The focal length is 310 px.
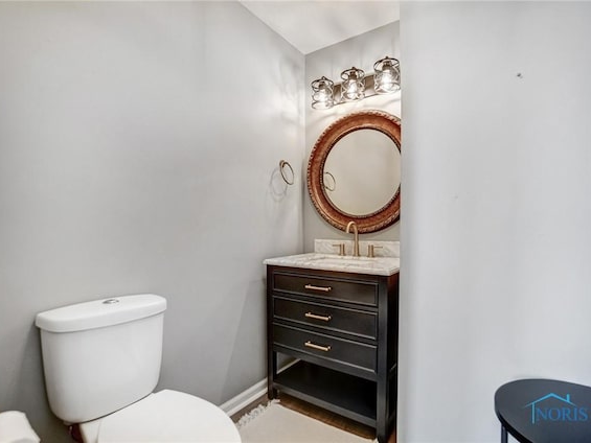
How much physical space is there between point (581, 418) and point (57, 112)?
1895 mm

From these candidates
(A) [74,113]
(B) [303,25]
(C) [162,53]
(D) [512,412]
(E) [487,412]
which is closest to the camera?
(D) [512,412]

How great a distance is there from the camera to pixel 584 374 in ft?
2.84

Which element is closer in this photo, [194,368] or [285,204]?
[194,368]

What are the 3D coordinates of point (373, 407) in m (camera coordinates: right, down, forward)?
(0.43, 1.02, 1.66)

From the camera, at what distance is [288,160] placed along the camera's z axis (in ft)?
7.63

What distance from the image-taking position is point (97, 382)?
110 centimetres

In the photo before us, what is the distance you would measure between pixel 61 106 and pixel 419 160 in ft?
4.42

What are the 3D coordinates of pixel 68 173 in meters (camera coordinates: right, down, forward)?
(-0.86, -0.18, 1.20)

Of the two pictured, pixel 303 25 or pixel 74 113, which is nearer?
pixel 74 113

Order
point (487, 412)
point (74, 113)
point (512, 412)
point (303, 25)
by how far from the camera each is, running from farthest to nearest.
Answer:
point (303, 25), point (74, 113), point (487, 412), point (512, 412)

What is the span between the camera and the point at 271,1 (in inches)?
75.1

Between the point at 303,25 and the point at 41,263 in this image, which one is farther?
the point at 303,25

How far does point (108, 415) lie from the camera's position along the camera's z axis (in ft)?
3.69

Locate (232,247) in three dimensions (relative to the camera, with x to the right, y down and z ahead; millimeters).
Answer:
(-373, 154, 1870)

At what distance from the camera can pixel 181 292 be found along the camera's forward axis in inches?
62.8

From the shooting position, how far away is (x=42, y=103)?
114 cm

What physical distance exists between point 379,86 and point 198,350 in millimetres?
1947

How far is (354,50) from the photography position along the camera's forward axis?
7.38ft

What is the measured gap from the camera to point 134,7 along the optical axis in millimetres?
1418

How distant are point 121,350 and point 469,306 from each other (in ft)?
4.09

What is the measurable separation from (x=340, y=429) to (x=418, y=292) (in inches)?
42.3

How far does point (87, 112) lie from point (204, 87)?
640mm
